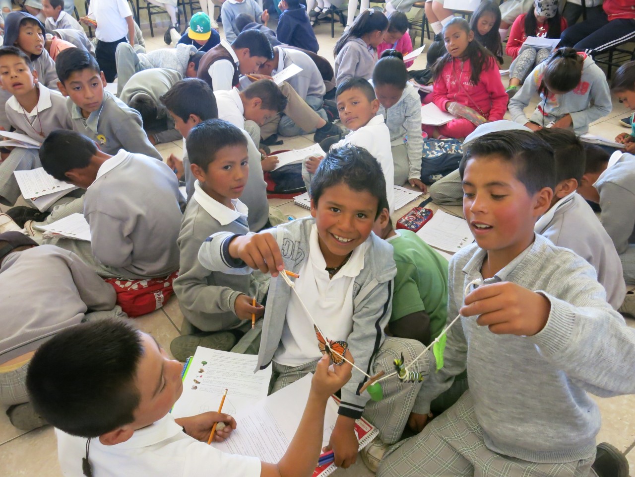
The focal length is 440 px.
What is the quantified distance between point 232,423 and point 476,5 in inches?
198

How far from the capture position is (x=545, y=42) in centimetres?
401

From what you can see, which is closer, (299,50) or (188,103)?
(188,103)

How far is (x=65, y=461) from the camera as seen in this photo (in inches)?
35.9

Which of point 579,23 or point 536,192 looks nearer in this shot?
point 536,192

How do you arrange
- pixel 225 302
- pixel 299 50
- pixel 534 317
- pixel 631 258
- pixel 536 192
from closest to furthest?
pixel 534 317
pixel 536 192
pixel 225 302
pixel 631 258
pixel 299 50

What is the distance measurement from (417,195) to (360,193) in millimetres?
1608

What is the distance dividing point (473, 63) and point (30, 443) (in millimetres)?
3263

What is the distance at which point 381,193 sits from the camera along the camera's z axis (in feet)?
4.04

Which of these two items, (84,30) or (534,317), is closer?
(534,317)

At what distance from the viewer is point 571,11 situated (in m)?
4.26

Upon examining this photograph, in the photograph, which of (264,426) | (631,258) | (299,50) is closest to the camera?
(264,426)

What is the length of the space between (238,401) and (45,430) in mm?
732

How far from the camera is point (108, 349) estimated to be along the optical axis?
81 cm

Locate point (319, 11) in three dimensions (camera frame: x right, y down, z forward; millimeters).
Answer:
(34, -3447, 6652)

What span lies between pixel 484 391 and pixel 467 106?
257cm

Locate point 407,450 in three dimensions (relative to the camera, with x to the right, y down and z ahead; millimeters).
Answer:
(257, 608, 1252)

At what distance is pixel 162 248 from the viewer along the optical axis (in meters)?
1.92

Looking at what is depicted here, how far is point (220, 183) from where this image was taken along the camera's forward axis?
173 cm

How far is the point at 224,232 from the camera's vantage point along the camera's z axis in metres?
1.36

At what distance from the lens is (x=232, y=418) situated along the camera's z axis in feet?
4.06

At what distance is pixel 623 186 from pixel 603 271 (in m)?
0.55

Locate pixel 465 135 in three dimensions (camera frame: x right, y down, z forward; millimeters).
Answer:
(1069, -740, 3156)
